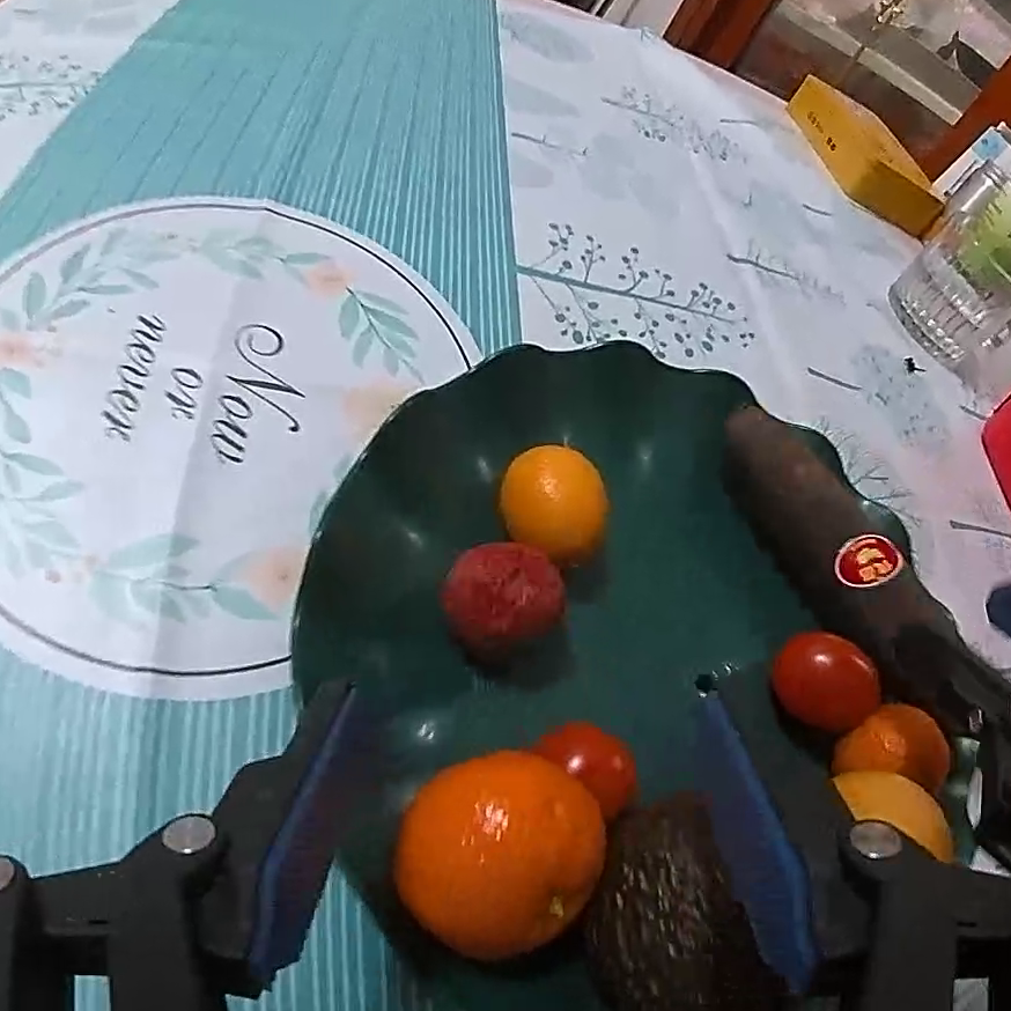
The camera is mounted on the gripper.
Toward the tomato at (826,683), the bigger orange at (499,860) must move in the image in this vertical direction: up.
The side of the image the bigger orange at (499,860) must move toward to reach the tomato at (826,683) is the right.
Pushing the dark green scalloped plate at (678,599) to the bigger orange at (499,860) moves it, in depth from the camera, closer
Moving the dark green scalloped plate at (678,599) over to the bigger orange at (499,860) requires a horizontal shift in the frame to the left.
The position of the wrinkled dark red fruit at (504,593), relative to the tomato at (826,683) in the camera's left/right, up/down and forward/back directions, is 10 cm left, 3 cm up and 2 cm back.
